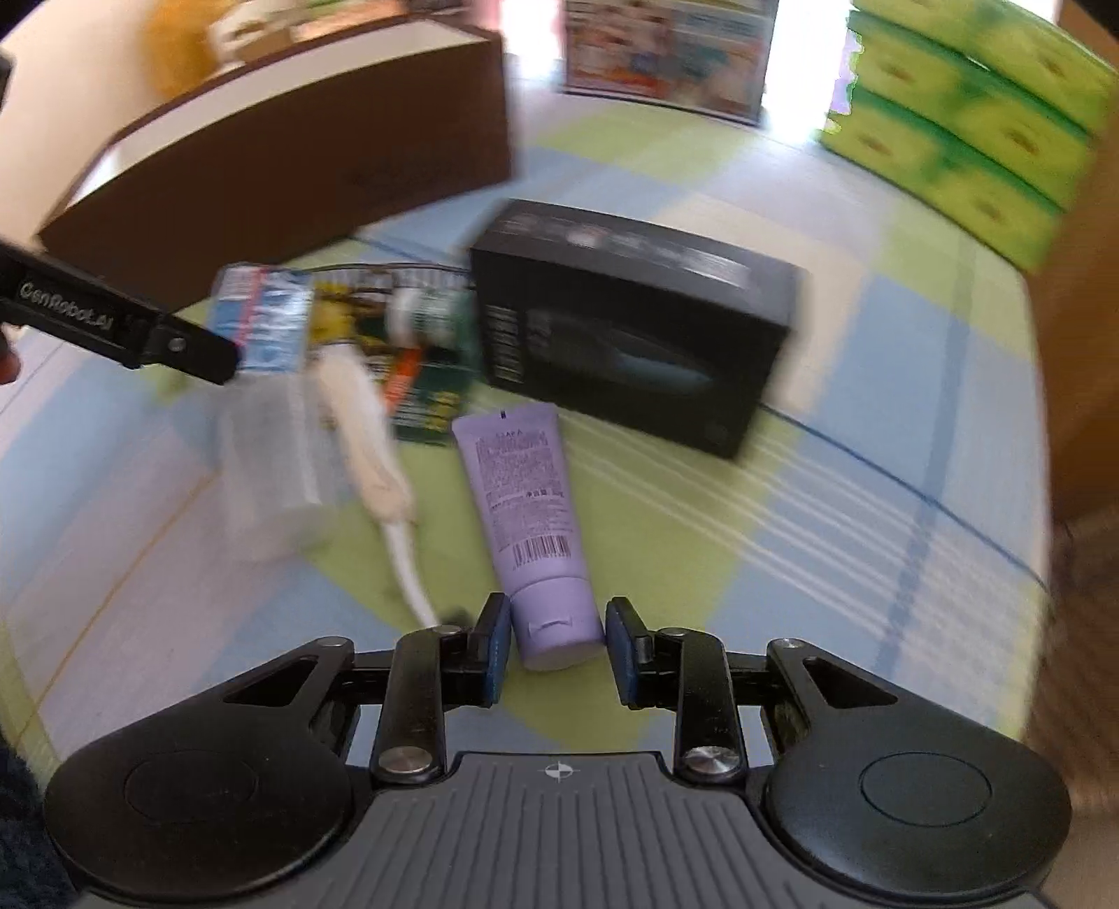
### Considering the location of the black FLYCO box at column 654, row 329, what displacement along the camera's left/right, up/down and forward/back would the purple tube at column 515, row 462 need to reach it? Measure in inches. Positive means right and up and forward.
(+1.9, +1.8, -0.3)

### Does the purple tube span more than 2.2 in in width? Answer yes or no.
No.

